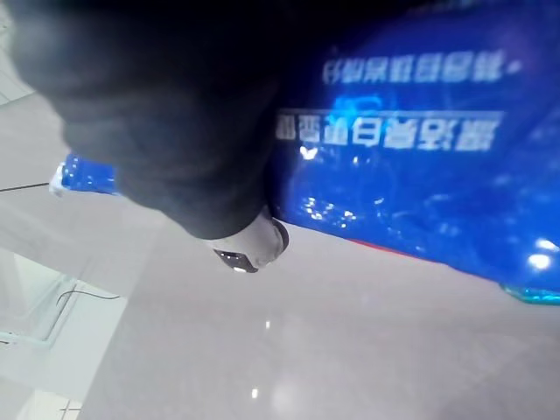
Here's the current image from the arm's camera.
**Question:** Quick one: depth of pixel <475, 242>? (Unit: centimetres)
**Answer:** 8.1

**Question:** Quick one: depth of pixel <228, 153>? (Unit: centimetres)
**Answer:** 7.1

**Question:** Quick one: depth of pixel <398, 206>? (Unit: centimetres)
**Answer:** 8.1

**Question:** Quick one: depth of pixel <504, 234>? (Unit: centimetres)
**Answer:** 8.5

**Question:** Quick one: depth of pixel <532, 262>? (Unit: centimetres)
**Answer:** 7.3

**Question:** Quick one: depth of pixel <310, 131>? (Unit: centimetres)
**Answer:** 9.0

